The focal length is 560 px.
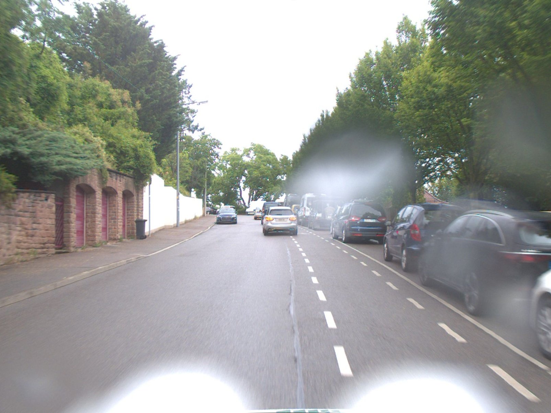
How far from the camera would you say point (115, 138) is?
26.4 metres

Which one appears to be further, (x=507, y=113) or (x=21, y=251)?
(x=21, y=251)

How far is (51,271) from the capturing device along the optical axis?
1283 cm

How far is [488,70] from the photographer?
12191 millimetres

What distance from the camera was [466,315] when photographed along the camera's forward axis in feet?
25.7

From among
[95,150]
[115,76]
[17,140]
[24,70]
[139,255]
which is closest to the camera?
[24,70]

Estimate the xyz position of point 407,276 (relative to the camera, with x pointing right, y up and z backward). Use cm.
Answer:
(289, -147, -1214)

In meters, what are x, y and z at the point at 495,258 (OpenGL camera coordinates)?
(2.94, -0.67, -7.37)

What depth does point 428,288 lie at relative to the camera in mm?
10515

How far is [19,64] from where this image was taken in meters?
11.7

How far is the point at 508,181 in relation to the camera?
21579 mm

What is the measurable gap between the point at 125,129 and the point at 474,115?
18418 mm

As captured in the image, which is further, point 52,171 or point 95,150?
point 95,150

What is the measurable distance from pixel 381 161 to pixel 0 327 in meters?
21.4

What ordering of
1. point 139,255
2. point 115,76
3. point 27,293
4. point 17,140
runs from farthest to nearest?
point 115,76
point 139,255
point 17,140
point 27,293

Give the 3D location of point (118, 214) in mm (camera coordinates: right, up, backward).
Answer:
(-6971, -349, -24868)

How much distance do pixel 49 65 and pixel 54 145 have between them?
19.0 feet

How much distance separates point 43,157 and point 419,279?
11.2 m

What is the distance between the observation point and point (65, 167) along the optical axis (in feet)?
54.5

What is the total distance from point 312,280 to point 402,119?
911 centimetres

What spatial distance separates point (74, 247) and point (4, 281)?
756cm

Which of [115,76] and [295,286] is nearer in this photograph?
[295,286]

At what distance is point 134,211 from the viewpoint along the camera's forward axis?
27939 millimetres
